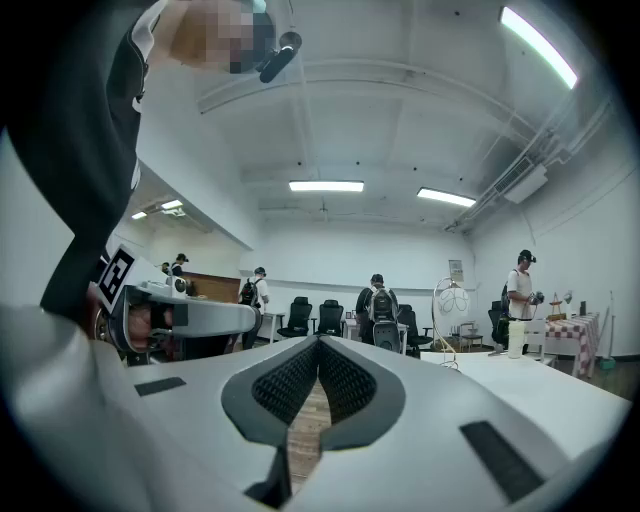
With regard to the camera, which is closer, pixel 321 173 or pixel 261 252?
pixel 321 173

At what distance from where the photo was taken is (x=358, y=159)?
2.236 meters

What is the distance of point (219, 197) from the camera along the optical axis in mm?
2162

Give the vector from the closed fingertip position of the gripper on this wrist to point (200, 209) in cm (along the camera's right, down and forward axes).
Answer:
(-170.5, -76.8, 170.7)

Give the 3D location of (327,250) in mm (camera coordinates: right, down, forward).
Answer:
(194, -187, 3413)

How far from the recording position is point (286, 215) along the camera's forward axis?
3.607 meters

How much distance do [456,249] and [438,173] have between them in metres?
2.085

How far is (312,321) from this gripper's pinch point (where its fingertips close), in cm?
308.5

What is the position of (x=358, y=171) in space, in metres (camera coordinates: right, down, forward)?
(0.712, -1.572, 2.463)

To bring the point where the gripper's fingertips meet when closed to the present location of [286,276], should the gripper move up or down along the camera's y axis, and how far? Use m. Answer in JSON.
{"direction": "down", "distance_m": 0.346}

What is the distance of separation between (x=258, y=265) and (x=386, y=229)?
3170 millimetres

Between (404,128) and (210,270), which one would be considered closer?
(404,128)

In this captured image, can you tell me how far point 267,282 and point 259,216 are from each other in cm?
161.3

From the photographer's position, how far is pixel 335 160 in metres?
2.313

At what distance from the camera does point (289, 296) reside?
3.265 metres

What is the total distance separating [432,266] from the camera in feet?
10.029

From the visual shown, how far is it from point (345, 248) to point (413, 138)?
244.7 centimetres

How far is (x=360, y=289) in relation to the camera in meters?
3.147

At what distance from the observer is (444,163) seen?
190.0 cm

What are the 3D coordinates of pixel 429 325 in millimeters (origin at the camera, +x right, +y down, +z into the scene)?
(2446, 1477, 2764)

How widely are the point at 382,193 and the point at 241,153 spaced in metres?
2.827

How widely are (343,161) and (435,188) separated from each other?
1921 millimetres

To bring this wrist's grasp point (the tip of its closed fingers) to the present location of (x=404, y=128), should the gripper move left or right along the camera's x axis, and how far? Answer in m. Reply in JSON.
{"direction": "right", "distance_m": 1.231}

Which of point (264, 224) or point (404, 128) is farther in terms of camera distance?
point (264, 224)

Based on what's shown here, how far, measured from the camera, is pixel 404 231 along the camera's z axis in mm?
3344

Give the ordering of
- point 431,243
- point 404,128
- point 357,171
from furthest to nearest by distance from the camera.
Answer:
point 431,243 > point 357,171 > point 404,128

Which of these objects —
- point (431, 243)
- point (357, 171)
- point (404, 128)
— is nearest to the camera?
point (404, 128)
